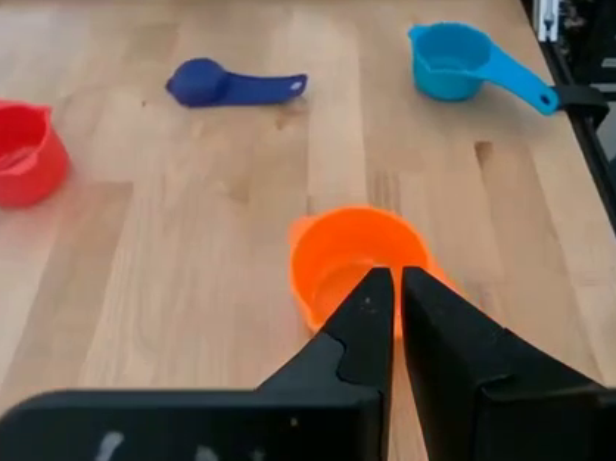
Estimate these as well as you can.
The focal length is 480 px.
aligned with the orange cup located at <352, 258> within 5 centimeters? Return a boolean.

False

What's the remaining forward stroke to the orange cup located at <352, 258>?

196 millimeters.

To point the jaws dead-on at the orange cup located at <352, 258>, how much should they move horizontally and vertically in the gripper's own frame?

11 millimeters left, then 87 millimeters down.

